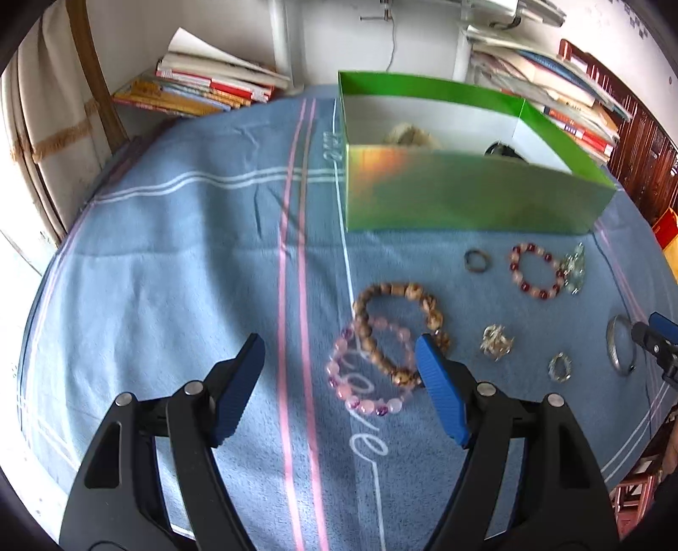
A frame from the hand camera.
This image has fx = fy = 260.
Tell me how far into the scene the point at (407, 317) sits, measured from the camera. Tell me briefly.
Approximately 15.5cm.
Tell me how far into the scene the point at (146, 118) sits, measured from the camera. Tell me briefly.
Approximately 32.4cm.
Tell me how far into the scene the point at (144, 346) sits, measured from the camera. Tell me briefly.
Approximately 14.3cm.
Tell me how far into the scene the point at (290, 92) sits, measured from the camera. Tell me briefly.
Approximately 39.4cm.
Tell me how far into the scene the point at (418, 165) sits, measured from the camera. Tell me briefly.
Approximately 14.1cm.
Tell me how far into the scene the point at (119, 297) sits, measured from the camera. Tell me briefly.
Approximately 16.5cm.
